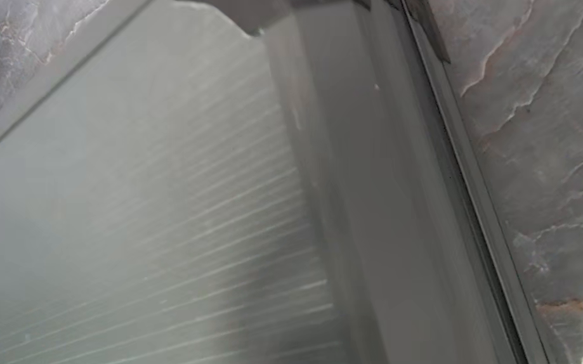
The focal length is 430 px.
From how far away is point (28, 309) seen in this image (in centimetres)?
18.0

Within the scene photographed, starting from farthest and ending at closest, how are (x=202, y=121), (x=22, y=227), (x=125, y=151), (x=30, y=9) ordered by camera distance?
(x=30, y=9) → (x=22, y=227) → (x=125, y=151) → (x=202, y=121)

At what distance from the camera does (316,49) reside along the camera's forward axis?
98 mm

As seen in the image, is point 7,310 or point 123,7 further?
point 7,310

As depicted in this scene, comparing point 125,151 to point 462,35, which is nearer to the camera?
point 125,151

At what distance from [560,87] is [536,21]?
0.087 feet

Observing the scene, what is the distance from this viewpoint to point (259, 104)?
0.11m

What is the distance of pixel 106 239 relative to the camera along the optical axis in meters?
0.15

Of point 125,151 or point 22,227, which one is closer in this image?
point 125,151

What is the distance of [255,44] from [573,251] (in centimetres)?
14.2

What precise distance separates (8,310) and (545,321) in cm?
21.9

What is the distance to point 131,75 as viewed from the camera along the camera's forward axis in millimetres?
135

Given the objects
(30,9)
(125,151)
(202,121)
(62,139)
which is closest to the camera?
(202,121)

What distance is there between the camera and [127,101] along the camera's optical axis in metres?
0.14

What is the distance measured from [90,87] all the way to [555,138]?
6.66 inches

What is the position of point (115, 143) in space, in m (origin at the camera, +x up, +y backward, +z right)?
(0.011, -0.142, -0.053)

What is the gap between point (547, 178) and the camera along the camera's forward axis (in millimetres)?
159

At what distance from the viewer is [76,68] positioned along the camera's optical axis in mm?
151

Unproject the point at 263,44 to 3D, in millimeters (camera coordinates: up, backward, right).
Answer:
(31, -104, -6)

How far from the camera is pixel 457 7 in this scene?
175mm

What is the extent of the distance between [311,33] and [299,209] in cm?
3.8

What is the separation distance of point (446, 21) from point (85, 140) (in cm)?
14.7

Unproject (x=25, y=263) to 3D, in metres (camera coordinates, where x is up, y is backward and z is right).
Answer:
(-0.029, -0.181, -0.100)
